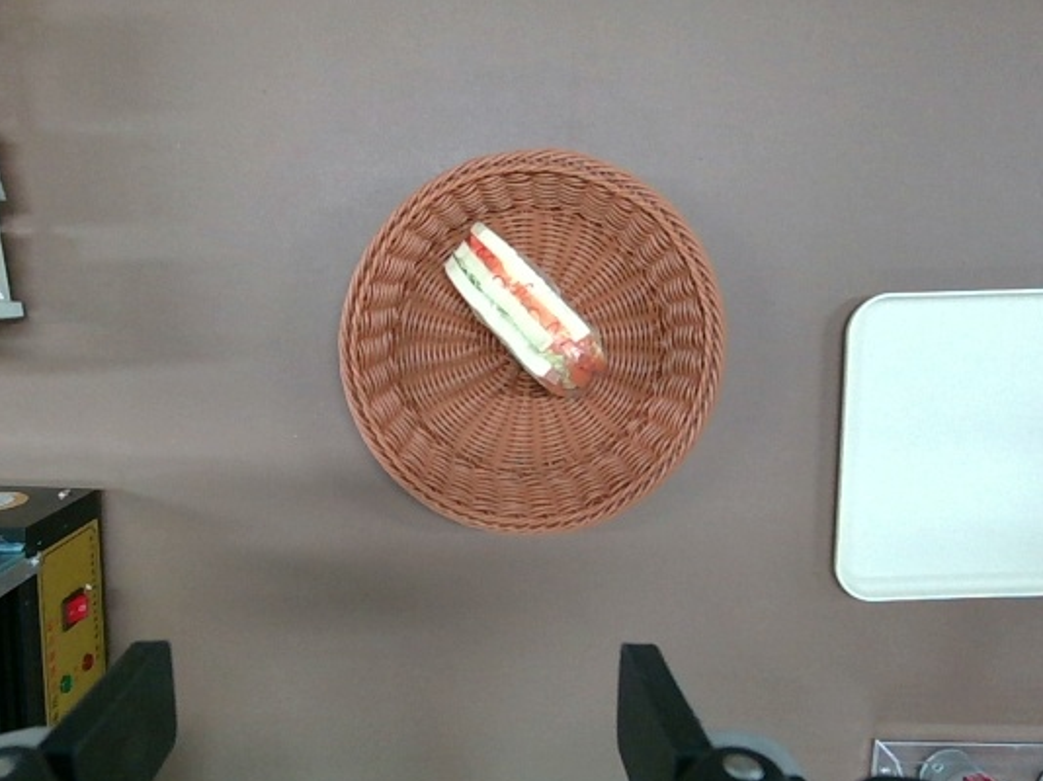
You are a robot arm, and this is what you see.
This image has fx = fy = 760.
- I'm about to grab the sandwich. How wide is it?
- 5.0 cm
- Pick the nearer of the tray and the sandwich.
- the sandwich
